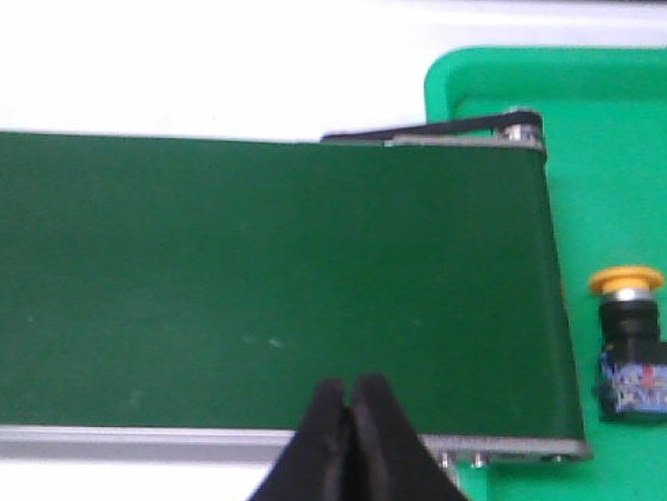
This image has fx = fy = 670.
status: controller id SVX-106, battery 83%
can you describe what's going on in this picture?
a wide, flat dark green surface with metal edging fills most of the view, with a brighter green area around its right end. off to the right there's a black fitting with an orange cap, and a dark, blurry gripper pokes in at the bottom. the background is mostly white.
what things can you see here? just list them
dark green flat panel, brighter green surface, orange-capped black fitting, black strip, dark gripper tip
Depth estimate for the spot at [469, 304], please. [cm] Round it. Write numbers in words.
thirty centimetres
How far do you reckon the spot at [85, 362] is from the button @ [633, 344]? [cm] Round it. Write numbers in words.
twenty-five centimetres
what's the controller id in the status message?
the controller id is SVX-106.
